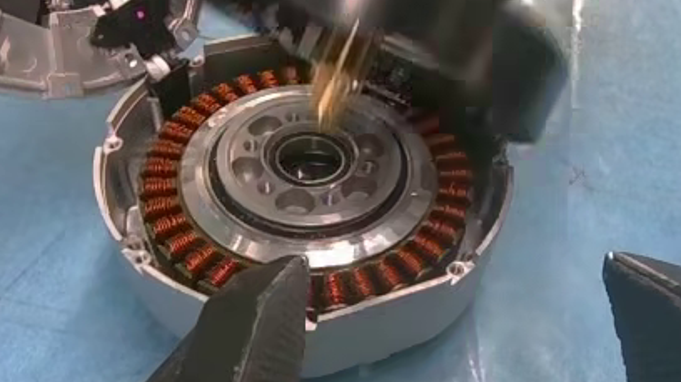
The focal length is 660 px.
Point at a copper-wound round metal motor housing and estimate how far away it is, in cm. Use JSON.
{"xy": [391, 201], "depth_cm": 14.6}
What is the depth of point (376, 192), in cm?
14.6
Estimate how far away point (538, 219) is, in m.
0.182
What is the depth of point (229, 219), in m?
0.138
